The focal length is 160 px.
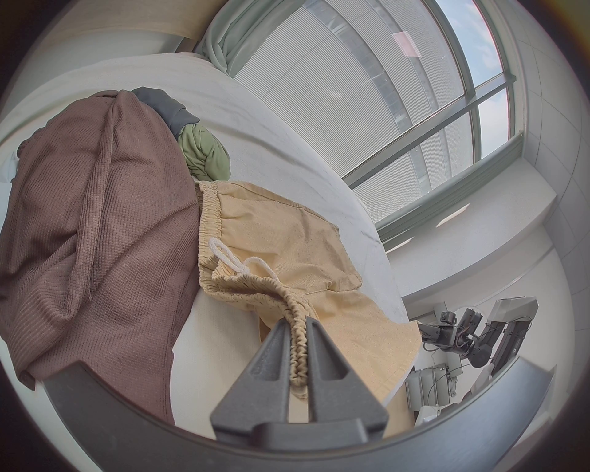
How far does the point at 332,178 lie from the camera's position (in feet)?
3.344

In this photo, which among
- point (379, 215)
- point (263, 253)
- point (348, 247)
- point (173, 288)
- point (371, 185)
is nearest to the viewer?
point (173, 288)

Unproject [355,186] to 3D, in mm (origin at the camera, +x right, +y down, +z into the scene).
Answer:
(590, -480, 1443)

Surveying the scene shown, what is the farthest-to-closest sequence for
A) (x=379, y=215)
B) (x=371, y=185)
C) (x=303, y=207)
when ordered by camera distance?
(x=379, y=215) > (x=371, y=185) > (x=303, y=207)

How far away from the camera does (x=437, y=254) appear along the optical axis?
1540 millimetres

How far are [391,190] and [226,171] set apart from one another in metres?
1.712

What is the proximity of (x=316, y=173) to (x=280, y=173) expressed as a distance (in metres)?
0.353

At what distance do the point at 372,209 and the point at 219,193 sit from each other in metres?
1.777

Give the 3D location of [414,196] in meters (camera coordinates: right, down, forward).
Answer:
(1.377, -0.451, 1.531)

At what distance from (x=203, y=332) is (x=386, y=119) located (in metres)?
1.645

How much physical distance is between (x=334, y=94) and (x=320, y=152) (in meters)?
0.487

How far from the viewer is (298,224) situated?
0.363 metres

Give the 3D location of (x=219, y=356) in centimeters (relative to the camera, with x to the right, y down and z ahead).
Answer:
(-8.6, 13.6, 14.3)

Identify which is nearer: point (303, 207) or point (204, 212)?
point (204, 212)

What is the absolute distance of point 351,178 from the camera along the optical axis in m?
1.432

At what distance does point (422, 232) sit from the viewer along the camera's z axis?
5.732 feet

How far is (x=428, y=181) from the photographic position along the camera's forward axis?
1.374 meters

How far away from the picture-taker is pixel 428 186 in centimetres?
141.5

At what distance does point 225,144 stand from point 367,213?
4.849ft

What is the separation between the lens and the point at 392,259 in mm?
1953

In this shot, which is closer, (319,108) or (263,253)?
(263,253)

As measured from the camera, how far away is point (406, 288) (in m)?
1.690

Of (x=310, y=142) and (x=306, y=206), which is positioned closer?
(x=306, y=206)
